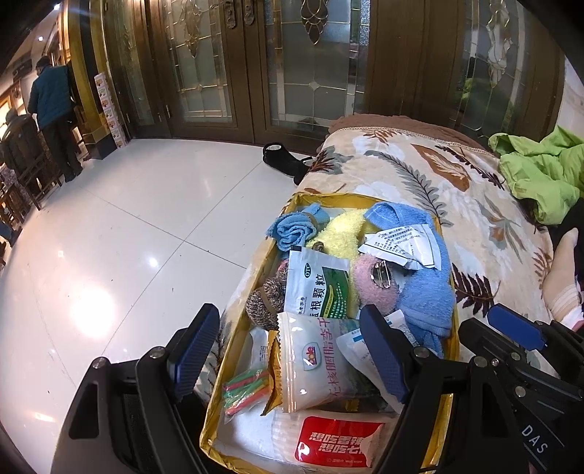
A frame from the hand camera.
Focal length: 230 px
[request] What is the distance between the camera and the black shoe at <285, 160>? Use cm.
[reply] The camera is 102.7 cm from the black shoe at <285, 160>.
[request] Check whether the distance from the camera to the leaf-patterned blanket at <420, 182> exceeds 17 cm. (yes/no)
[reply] Yes
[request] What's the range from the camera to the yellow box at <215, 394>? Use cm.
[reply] Maybe 13.8 cm.
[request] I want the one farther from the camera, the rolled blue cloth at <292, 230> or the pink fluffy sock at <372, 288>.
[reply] My answer is the rolled blue cloth.
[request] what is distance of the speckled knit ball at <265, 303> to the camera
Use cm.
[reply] Approximately 16.6 cm.
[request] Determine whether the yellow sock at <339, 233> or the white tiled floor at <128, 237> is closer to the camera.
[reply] The yellow sock.
